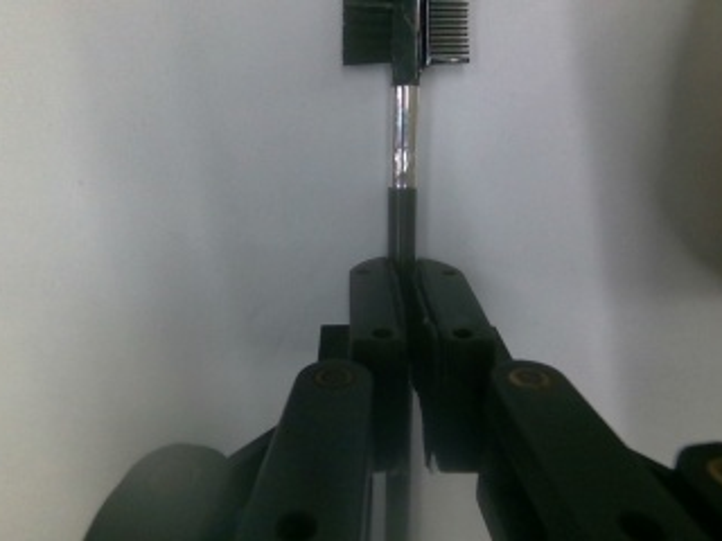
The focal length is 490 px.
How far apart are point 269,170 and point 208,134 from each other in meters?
0.015

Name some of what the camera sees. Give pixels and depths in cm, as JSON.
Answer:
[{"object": "brush", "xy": [400, 125], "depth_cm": 10.1}]

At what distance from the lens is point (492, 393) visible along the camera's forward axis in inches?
2.61

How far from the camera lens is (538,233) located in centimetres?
10.6

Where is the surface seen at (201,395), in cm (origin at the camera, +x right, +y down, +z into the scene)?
(-3.8, 3.0, 11.6)

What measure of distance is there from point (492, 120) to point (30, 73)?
99 millimetres

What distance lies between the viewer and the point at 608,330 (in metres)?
0.110

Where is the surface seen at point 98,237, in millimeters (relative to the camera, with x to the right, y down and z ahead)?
(-59, -7, 109)

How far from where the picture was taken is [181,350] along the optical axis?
0.114 meters

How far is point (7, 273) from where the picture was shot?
11.2 cm

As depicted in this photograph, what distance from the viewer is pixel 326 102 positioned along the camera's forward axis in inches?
4.03

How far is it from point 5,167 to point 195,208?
4.3 cm

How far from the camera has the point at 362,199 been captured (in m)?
0.106

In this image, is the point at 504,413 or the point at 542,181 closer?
the point at 504,413

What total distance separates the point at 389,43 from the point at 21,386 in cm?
11.5

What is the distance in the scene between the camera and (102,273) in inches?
4.37

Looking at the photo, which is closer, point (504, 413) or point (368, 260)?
point (504, 413)
